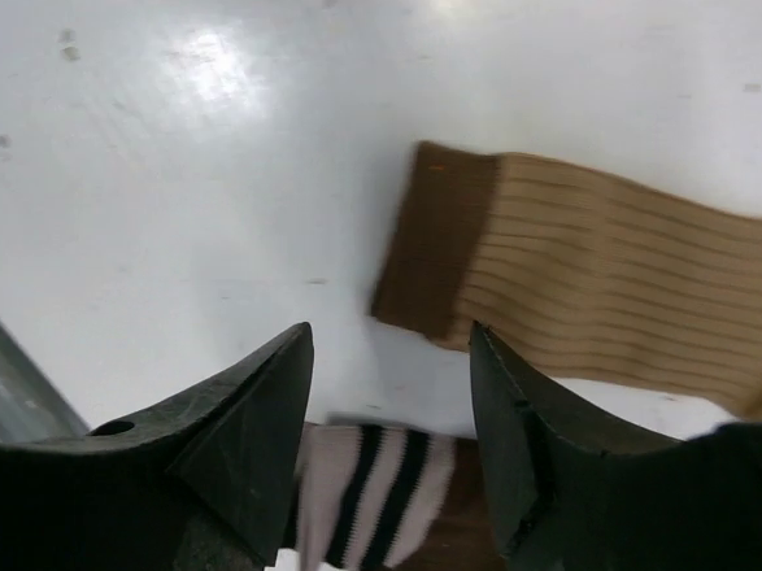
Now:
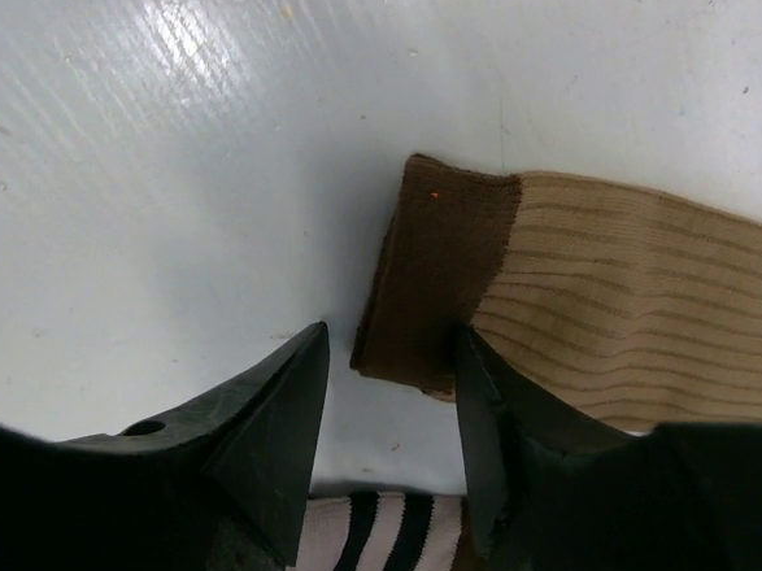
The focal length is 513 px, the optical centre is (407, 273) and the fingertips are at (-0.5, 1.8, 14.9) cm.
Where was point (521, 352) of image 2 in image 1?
[507, 304]
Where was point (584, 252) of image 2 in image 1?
[553, 219]
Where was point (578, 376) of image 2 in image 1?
[554, 325]
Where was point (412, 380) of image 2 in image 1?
[418, 328]
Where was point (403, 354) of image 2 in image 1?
[412, 301]
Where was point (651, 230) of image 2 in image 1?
[607, 204]
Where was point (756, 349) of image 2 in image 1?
[704, 312]
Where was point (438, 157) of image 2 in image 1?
[441, 140]
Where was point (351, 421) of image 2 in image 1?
[367, 360]
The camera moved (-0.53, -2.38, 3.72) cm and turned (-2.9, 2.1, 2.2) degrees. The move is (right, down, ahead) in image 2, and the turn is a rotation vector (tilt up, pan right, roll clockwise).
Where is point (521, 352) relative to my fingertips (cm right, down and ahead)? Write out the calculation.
Same point in image 1: (507, 304)
Lens distortion: small
With the camera's turn undone = (507, 304) rotated by (2.9, -2.1, -2.2) degrees = (488, 274)
Shift in y = 274 − 352 = -78 px
Pixels from centre = 274 − 273 = 1 px
Depth = (focal length × move down − pixels from centre × move ahead) ÷ shift = (513 × (-2.38) − 1 × 3.72) ÷ (-78) = (-1220.94 − 3.72) ÷ (-78) = -1224.66 ÷ (-78) = 15.7 cm
Right of the camera = (x − centre x) × depth ÷ focal length = (521 − 407) × 15.7 ÷ 513 = 3.5 cm
Down from the camera = (y − centre y) × depth ÷ focal length = (352 − 273) × 15.7 ÷ 513 = 2.4 cm
Offset = (right, down, depth) − fingertips = (3.5, 2.4, 15.7) − (-0.5, 1.8, 14.9) = (4.0, 0.6, 0.8) cm
Would closing now pinch that exact spot? maybe
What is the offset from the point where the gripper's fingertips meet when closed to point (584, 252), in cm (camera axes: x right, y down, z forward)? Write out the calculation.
Same point in image 1: (553, 219)
Lens distortion: small
With the camera's turn undone = (553, 219) rotated by (2.9, -2.1, -2.2) degrees = (531, 188)
Shift in y = 188 − 252 = -64 px
Pixels from centre = 188 − 273 = -85 px
Depth = (focal length × move down − pixels from centre × move ahead) ÷ shift = (513 × (-2.38) − (-85) × 3.72) ÷ (-64) = (-1220.94 − (-316.2)) ÷ (-64) = -904.74 ÷ (-64) = 14.1 cm
Right of the camera = (x − centre x) × depth ÷ focal length = (584 − 407) × 14.1 ÷ 513 = 4.9 cm
Down from the camera = (y − centre y) × depth ÷ focal length = (252 − 273) × 14.1 ÷ 513 = -0.6 cm
Offset = (right, down, depth) − fingertips = (4.9, -0.6, 14.1) − (-0.5, 1.8, 14.9) = (5.4, -2.4, -0.8) cm
Would closing now pinch that exact spot? no
